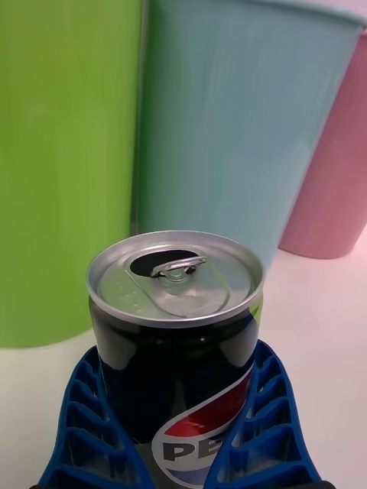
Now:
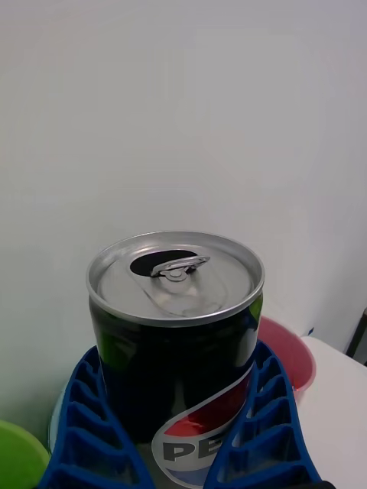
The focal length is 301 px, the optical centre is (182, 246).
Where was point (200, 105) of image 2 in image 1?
out of view
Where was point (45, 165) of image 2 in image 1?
out of view
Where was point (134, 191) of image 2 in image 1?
out of view
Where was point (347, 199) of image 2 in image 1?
out of view
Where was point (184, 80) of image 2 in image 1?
out of view
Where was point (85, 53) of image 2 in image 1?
out of view
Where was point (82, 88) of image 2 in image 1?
out of view
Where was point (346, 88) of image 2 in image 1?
out of view
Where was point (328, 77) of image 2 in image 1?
out of view
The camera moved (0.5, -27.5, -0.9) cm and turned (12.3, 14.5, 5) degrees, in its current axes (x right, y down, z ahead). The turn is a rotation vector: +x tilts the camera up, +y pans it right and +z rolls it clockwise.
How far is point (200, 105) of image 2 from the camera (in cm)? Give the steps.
Match in image 1: out of view, so can't triangulate
Estimated depth ~ 29.7 cm
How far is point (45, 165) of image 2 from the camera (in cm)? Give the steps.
Match in image 1: out of view, so can't triangulate
Estimated depth ~ 22.1 cm
